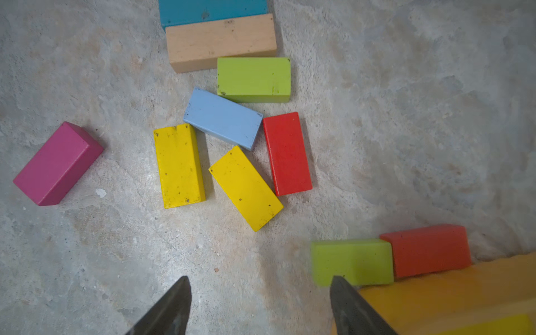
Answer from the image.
Input: From the camera's viewpoint, on which side of the pink block at pixel [53, 171] is the lime-green block at pixel [254, 79] located: left or right?
(A) left
(B) right
Output: (B) right
Input: Measuring x from the photo's centre, increasing to the left, is the pink block at pixel [53, 171]'s horizontal error negative or positive?
(A) negative
(B) positive
Output: (B) positive
Input: Which direction, right or left, must x grow across the image so that the lime-green block at pixel [254, 79] gets a smaller x than the yellow building block at pixel [432, 304]?
(A) left
(B) right
Output: (B) right
